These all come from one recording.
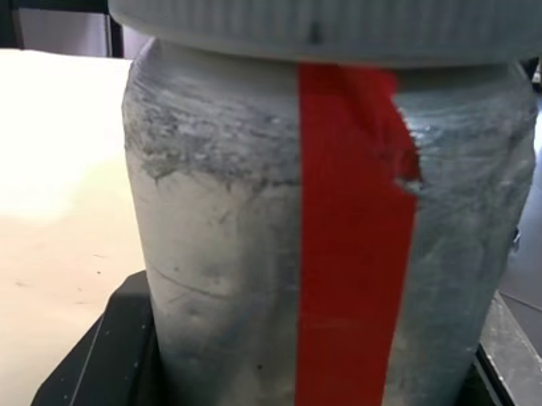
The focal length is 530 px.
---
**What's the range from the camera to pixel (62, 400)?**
5.8 cm

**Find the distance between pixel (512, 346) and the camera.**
6.5 cm

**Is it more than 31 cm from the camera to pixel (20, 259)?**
no

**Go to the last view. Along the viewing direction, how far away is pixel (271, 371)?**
5.7 cm

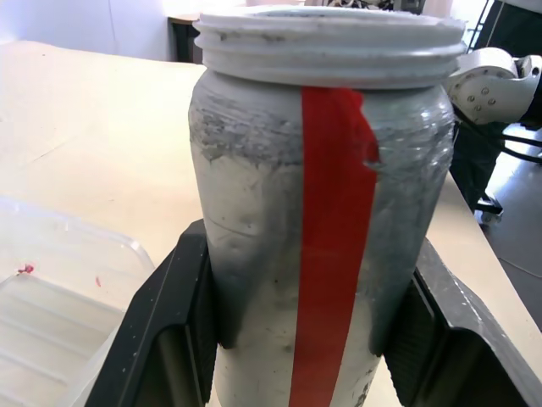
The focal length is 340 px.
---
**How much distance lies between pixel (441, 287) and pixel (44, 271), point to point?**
20.3 cm

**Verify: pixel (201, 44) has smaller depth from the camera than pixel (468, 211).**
yes

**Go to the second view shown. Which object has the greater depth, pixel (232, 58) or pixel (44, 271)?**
pixel (44, 271)

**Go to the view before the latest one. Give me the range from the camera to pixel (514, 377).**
6.0 cm

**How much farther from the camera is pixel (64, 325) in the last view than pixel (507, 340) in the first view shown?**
9.7 cm

